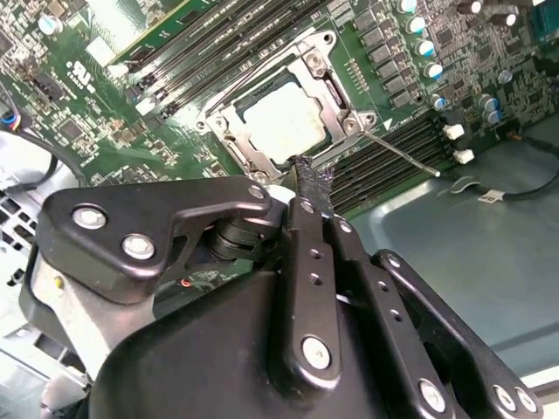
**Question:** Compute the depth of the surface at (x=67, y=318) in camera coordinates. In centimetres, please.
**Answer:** 7.0 centimetres

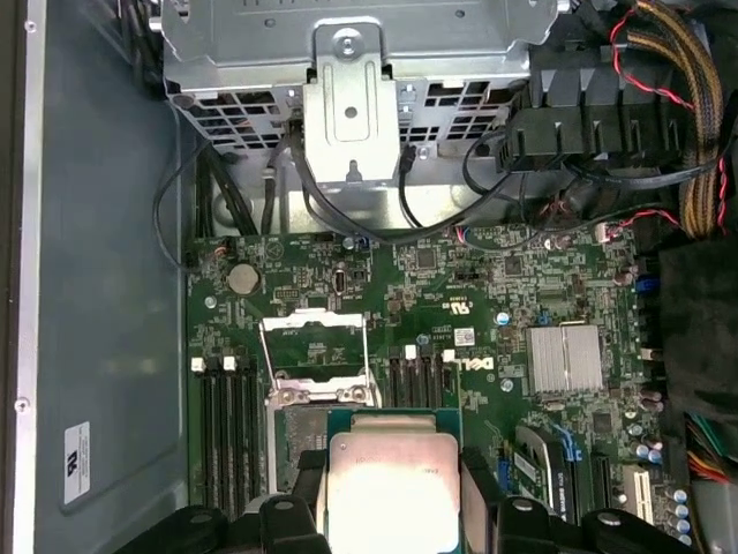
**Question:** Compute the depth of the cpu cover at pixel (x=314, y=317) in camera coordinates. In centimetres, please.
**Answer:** 26.3 centimetres

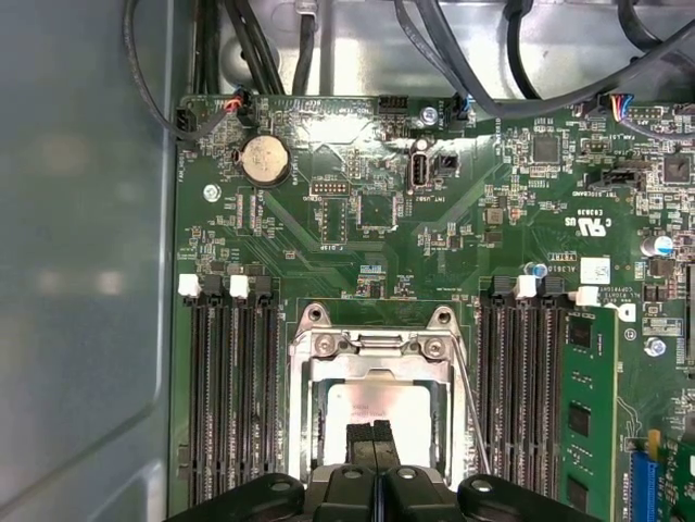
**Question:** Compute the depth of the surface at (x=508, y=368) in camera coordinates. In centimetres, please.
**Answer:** 18.3 centimetres

